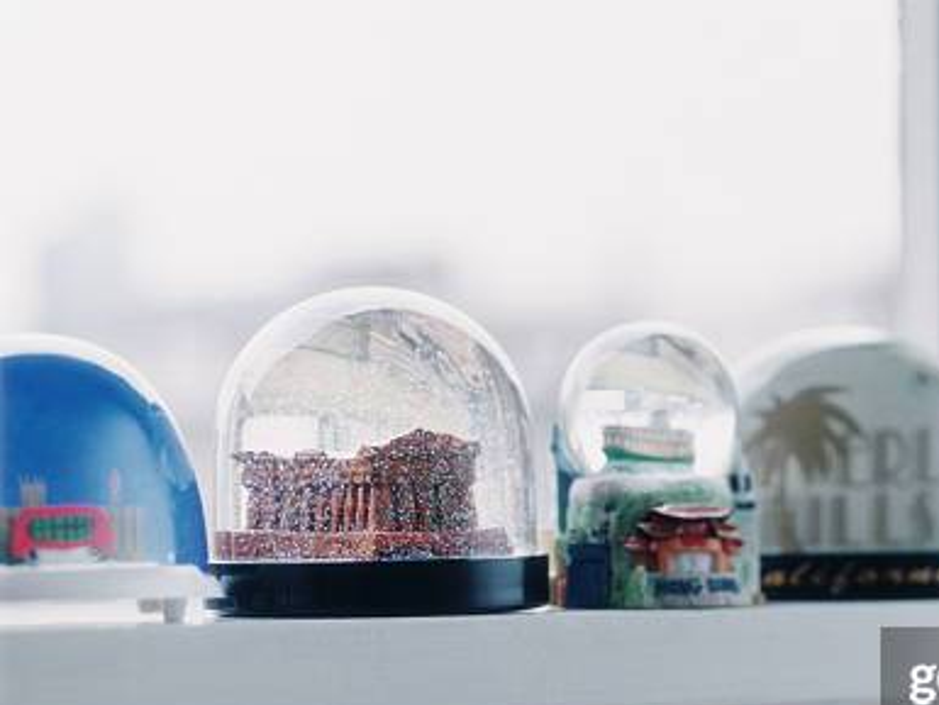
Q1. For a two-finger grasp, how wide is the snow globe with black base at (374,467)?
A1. Approximately 7.8 centimetres

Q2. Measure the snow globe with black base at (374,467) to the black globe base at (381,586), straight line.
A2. Approximately 2.6 centimetres

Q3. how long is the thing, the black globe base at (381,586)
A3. Approximately 7.1 centimetres

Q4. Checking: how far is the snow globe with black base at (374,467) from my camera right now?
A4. Approximately 60.2 centimetres

